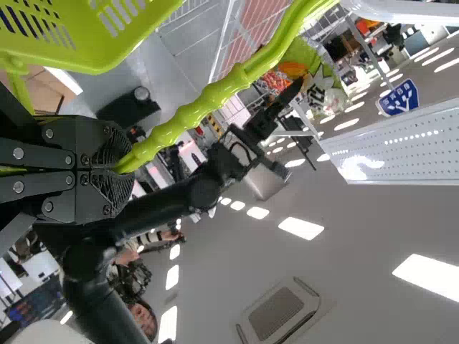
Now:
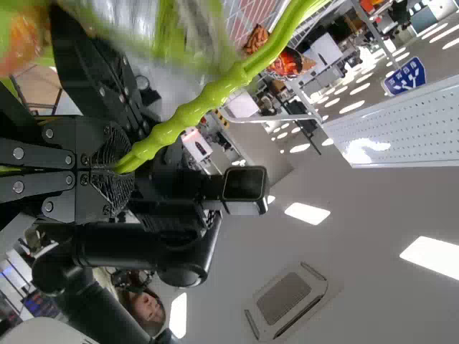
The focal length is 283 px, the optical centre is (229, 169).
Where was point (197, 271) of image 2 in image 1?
moved
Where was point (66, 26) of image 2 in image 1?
moved
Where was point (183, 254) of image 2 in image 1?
moved
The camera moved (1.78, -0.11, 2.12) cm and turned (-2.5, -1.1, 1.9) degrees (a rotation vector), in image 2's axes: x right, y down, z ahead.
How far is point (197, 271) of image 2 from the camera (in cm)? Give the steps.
Match in image 1: it moved, so can't triangulate
Depth by eye ≈ 37.6 cm
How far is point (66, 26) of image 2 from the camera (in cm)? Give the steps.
Match in image 1: it moved, so can't triangulate
Depth by eye ≈ 17.9 cm
